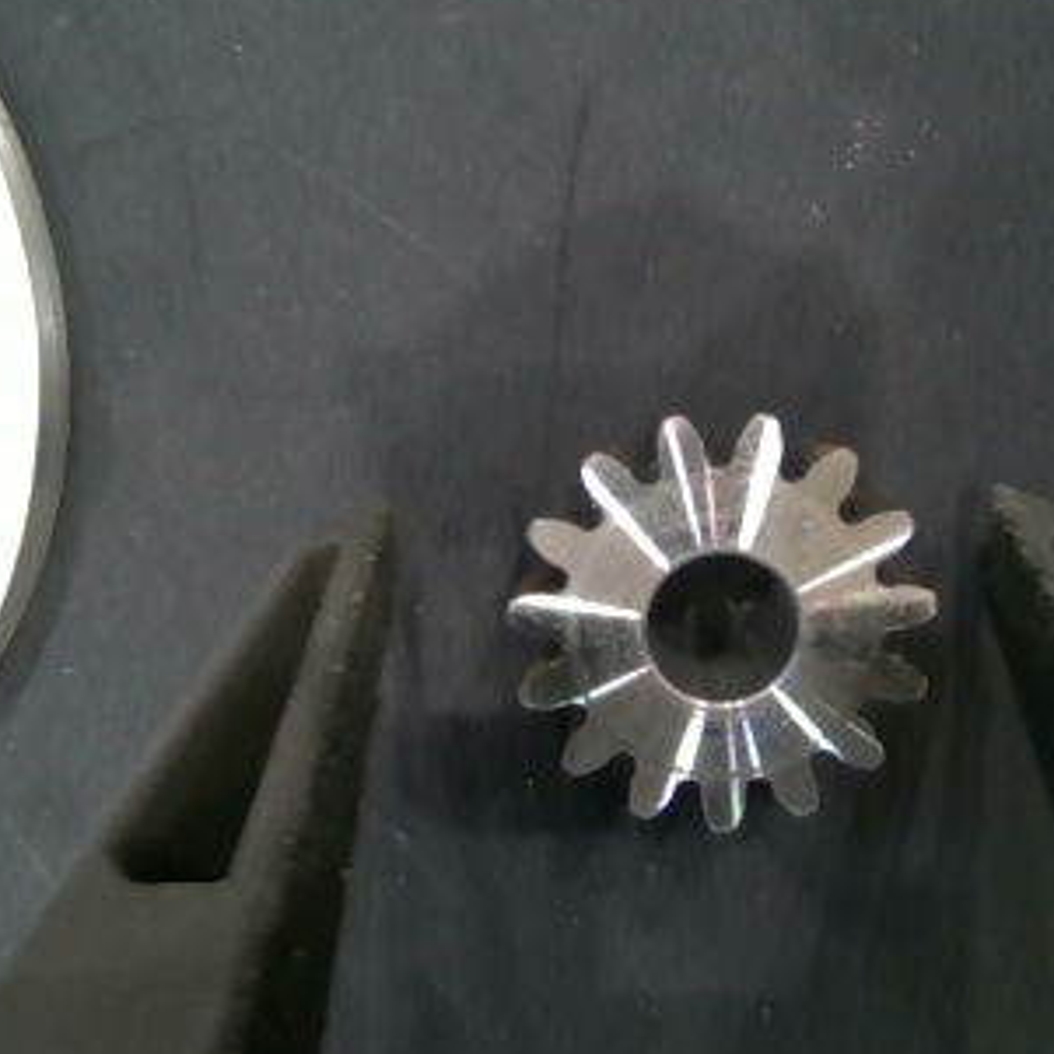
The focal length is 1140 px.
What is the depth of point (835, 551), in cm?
11.3
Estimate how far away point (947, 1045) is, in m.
0.145
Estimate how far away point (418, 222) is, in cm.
13.1
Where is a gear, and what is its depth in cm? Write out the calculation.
Location: (723, 614)
Edges: (512, 623), (922, 623)
Apparent size = 922 - 512 = 410 px
Physical size ~ 4.2 cm
Depth = focal length * physical size / apparent size = 1140 * 4.2 / 410 = 11.7 cm
